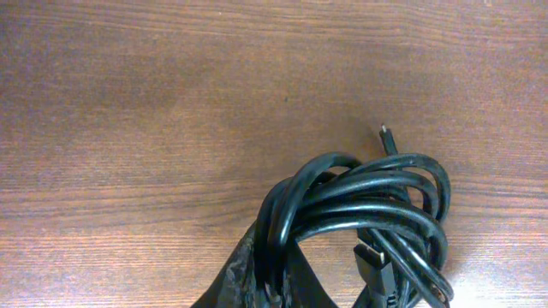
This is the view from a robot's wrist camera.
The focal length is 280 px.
(1) What distance is the point at (79, 141) from the camera at?
Solution: 0.226 metres
(2) From where the camera sits, does the point at (348, 109) lie nearer than the point at (348, 191)? Reply YES or NO.
Solution: NO
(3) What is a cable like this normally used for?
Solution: It is used to carry power or data between devices.
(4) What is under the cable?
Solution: A brown wooden surface
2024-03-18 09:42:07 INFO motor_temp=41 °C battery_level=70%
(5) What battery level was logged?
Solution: The logged battery level was 70%.
(6) If I drew a straight line from the desk at (171, 85) to the point at (79, 141), how long would it be?
Solution: 0.087 metres
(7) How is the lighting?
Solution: Fairly even, with soft highlights
